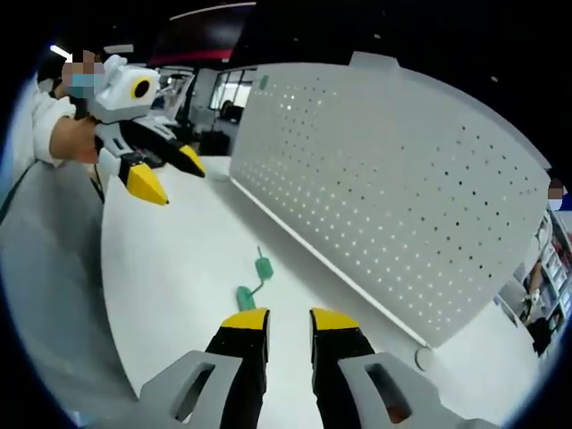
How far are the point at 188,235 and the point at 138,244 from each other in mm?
98

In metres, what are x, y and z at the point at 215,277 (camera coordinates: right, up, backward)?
(-0.108, -0.083, -0.256)

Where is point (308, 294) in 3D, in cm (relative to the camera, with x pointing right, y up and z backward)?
(3.1, -11.7, -28.6)

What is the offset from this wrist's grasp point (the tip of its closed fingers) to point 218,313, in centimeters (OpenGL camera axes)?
(-10.2, -6.2, -8.2)

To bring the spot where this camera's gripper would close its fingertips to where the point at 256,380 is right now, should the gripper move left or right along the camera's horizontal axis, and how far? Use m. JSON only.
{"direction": "left", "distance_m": 0.023}

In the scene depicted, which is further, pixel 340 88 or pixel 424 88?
pixel 340 88

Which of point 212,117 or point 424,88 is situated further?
point 212,117

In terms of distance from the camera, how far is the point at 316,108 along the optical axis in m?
0.317

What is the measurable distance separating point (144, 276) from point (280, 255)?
23.9 cm

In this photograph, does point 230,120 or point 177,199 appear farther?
point 230,120

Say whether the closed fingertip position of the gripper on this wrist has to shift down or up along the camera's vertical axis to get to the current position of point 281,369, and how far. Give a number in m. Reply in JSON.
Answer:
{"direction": "down", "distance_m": 0.115}

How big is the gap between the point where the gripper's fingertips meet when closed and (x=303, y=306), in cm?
15.4

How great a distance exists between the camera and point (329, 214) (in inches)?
13.52

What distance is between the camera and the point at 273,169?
16.82 inches

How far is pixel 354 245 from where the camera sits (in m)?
0.317

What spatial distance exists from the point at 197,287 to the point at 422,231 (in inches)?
13.08

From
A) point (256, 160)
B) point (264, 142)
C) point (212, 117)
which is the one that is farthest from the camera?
point (212, 117)

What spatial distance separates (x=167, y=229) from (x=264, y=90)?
0.402 meters

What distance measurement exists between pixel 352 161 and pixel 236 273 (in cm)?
26.1

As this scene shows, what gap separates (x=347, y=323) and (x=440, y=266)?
0.779ft

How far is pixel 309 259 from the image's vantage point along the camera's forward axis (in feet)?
1.193

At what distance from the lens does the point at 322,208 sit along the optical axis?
1.155ft

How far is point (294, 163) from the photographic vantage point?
0.381 meters

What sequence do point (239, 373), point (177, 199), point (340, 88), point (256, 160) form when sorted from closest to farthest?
point (239, 373) < point (340, 88) < point (177, 199) < point (256, 160)

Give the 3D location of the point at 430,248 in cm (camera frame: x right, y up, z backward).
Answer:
(21.0, -4.1, -22.3)

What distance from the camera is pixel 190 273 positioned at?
245 millimetres

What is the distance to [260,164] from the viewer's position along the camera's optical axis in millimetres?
458
